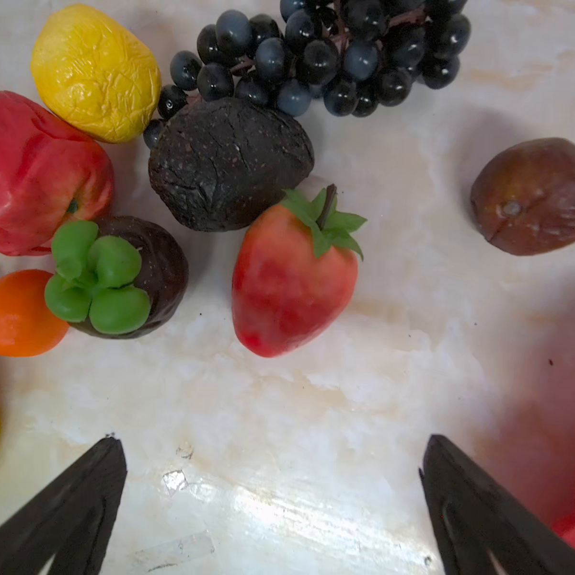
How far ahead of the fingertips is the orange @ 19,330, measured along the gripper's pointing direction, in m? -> Still 0.067 metres.
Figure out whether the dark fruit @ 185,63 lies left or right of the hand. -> Left for the dark fruit @ 185,63.
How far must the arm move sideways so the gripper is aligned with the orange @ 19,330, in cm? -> 12.2 centimetres to the left, approximately.
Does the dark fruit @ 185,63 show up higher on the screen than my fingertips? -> Yes.
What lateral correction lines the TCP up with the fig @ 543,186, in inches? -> It comes to 4.7 inches to the right.
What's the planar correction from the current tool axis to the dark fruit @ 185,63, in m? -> It's 0.044 metres to the left and 0.105 metres up in the gripper's frame.
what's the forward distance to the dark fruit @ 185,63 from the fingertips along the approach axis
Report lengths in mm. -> About 138 millimetres, forward only.
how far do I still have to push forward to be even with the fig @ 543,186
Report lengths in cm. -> About 7.8 centimetres.
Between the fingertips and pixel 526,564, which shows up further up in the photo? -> In the photo, the fingertips appear further up.
